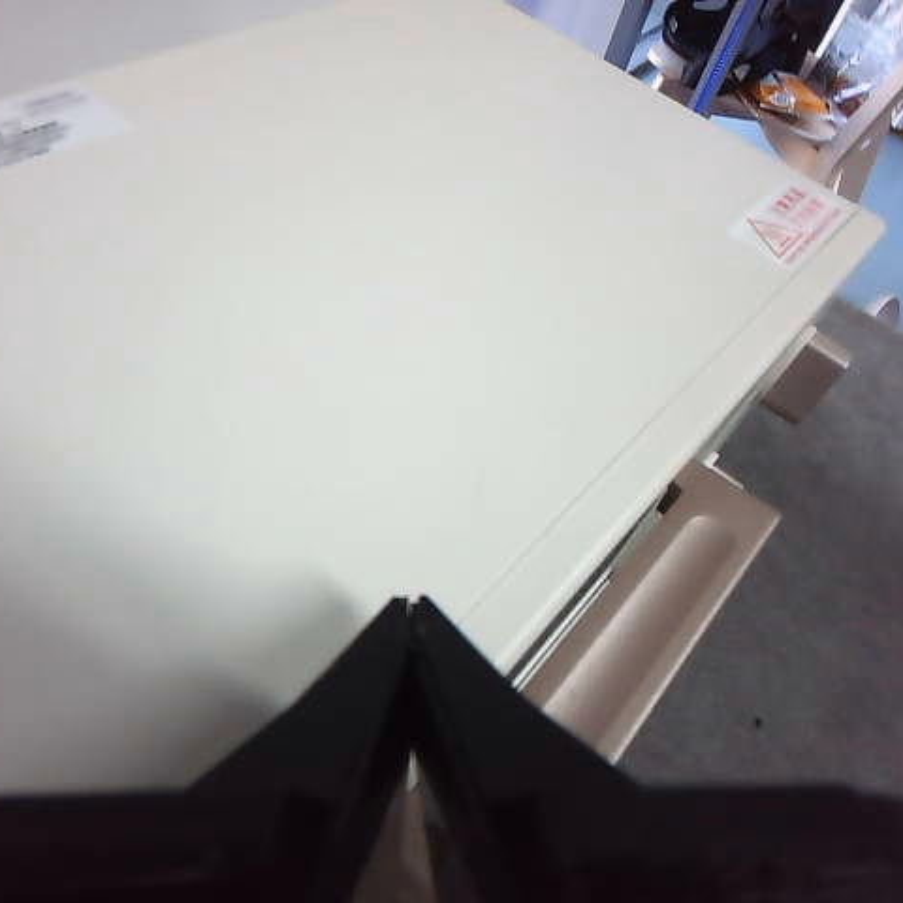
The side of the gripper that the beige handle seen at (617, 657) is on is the right.
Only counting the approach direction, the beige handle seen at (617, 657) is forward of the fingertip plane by 5.3cm.
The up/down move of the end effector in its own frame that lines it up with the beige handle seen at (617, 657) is 3.5cm down.
